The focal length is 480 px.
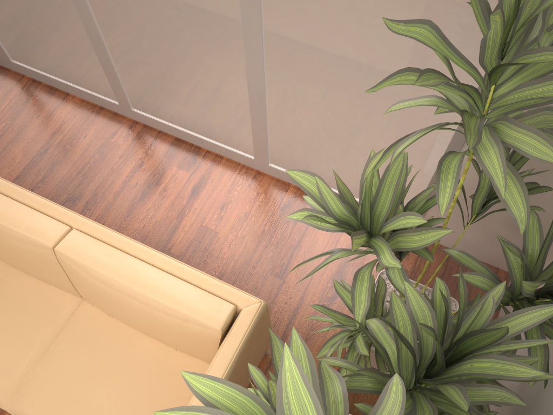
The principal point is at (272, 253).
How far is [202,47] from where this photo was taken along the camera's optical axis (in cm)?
234

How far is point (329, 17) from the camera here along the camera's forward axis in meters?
1.85

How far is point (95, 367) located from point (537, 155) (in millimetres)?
1937

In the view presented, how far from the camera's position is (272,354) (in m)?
0.94

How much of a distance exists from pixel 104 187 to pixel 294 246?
129cm

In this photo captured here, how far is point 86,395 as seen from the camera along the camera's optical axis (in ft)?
6.96

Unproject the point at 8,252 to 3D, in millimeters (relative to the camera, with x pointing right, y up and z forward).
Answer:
(-1203, 8, 2171)

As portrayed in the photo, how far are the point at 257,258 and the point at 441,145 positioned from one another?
3.98 ft

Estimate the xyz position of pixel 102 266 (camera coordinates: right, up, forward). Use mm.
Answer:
(-690, -52, 1933)

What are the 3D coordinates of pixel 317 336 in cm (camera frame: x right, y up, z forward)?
(25, -46, 264)

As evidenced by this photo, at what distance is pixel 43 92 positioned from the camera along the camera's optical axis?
342 centimetres

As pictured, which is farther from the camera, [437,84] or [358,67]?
[358,67]

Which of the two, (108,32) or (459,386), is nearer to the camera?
(459,386)

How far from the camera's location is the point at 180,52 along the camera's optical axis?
8.01 feet

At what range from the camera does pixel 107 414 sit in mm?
2085

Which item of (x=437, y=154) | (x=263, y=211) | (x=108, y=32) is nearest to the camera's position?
(x=437, y=154)

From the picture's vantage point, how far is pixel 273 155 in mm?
2866

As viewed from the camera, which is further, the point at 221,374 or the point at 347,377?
the point at 221,374

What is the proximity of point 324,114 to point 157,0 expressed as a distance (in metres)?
0.93

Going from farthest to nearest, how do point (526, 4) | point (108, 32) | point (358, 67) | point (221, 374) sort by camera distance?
point (108, 32), point (358, 67), point (221, 374), point (526, 4)

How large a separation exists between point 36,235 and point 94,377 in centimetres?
68

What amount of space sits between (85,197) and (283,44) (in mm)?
1670

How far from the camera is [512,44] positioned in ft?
3.76
